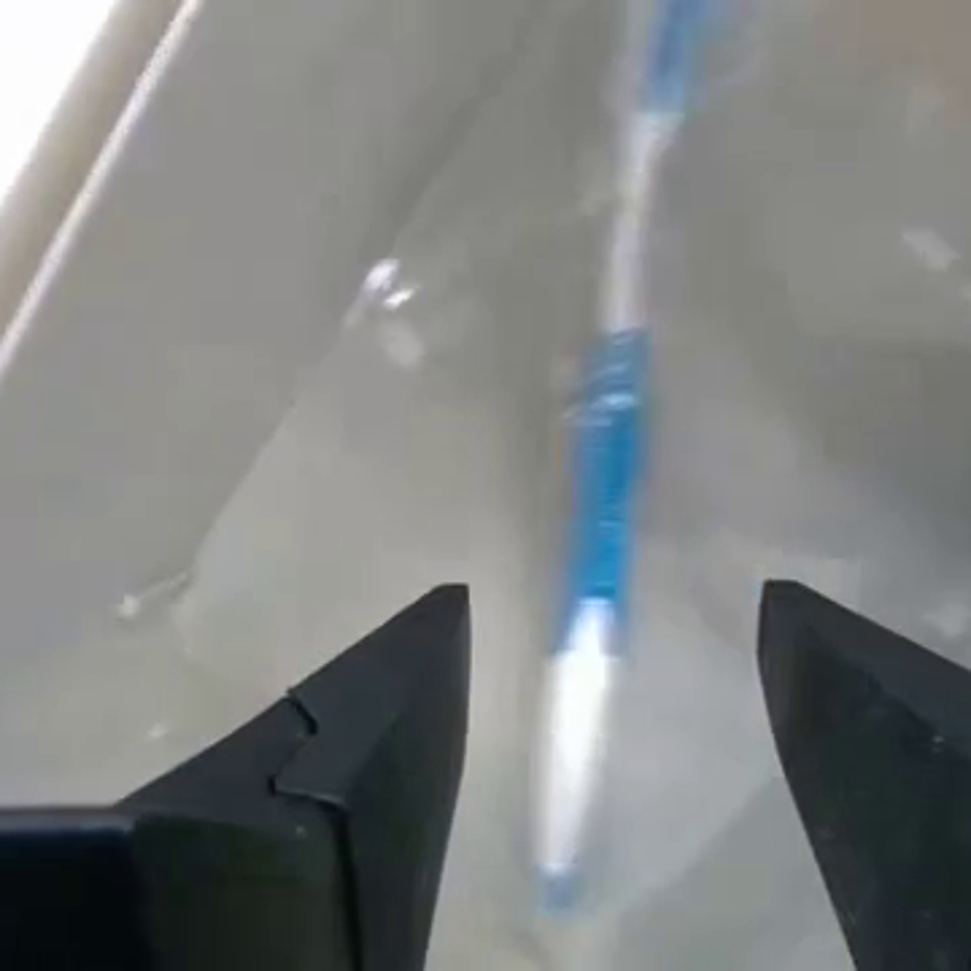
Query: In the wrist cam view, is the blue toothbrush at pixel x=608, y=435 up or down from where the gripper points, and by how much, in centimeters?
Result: 0.4 cm up
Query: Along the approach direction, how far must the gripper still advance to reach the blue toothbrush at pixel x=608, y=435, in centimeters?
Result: 6.5 cm
